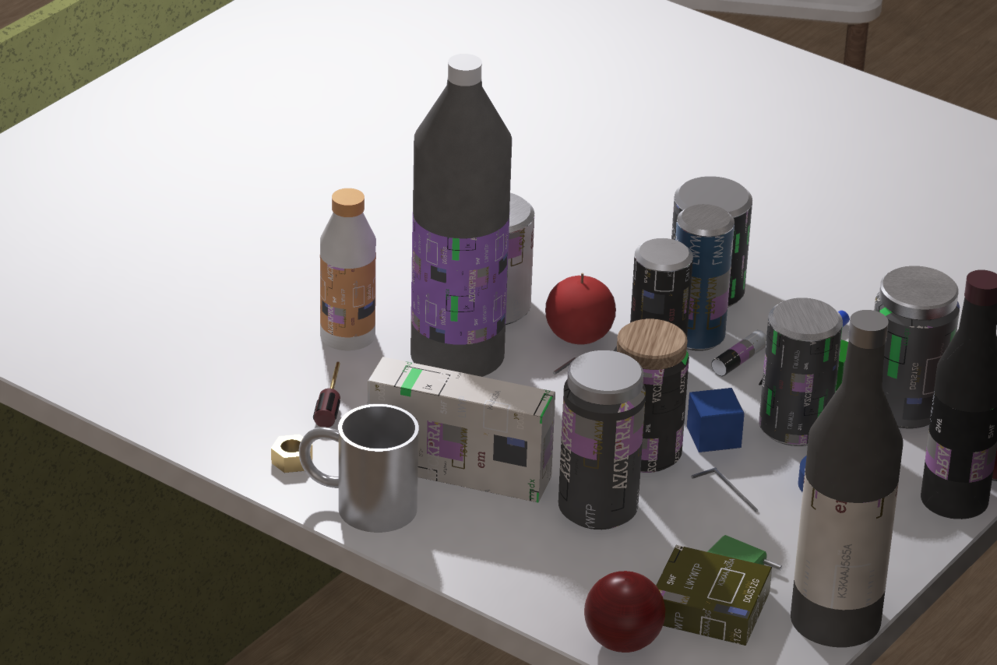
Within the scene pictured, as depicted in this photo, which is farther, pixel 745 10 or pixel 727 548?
pixel 745 10

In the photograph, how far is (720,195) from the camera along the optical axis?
9.950 ft

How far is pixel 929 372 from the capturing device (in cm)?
287.8

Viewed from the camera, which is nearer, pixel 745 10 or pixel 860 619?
pixel 860 619

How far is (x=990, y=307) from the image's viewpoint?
2703mm

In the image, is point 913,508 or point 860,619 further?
point 913,508

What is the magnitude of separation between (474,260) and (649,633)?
1.440ft

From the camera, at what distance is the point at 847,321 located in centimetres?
304.8

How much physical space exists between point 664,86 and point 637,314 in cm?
55.8

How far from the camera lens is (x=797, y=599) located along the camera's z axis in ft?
8.733

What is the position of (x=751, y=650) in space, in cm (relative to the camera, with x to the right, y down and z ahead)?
(20.9, 26.3, 265.1)

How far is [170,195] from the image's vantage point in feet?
10.541

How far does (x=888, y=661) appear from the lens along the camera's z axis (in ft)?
13.409

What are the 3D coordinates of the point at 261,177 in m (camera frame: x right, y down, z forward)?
(-0.240, -0.157, 3.247)

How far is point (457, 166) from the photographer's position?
2832mm

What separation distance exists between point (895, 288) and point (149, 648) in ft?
4.434

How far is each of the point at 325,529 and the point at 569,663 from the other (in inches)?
10.39
